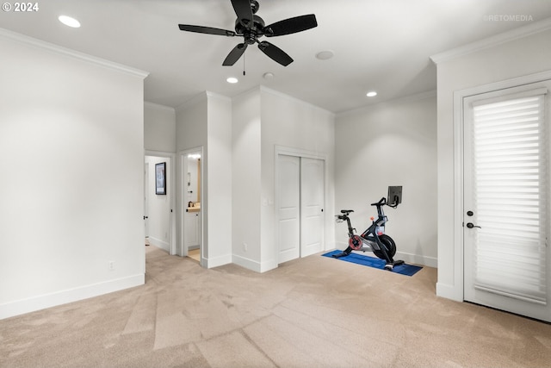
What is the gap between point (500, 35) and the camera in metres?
2.79

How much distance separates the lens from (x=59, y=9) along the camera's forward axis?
2.40m

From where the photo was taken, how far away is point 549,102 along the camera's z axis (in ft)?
8.46

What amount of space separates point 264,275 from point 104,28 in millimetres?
3641

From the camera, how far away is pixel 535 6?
2.38m

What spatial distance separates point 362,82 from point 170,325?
4.12 metres

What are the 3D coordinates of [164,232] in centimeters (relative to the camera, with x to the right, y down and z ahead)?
(-243, 105, 570)

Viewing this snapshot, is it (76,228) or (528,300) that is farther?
(76,228)

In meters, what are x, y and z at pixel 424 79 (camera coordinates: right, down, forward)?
(2.29, -1.60, 4.01)

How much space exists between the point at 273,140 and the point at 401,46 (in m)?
2.21

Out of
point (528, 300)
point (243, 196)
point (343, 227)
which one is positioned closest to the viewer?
point (528, 300)

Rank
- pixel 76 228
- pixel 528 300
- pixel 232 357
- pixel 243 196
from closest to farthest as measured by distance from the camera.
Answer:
pixel 232 357, pixel 528 300, pixel 76 228, pixel 243 196

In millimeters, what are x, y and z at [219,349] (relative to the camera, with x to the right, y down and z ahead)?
(-463, 1379, 2180)

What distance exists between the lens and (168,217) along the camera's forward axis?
5.49 m

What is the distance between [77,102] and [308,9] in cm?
289

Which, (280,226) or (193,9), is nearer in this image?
(193,9)

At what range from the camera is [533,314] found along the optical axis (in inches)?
104

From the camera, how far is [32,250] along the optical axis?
9.37 feet

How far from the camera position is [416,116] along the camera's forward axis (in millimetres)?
4680

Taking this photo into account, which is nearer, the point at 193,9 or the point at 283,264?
the point at 193,9

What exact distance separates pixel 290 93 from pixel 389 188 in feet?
7.80

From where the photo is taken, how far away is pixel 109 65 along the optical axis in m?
3.38

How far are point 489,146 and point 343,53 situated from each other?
195cm
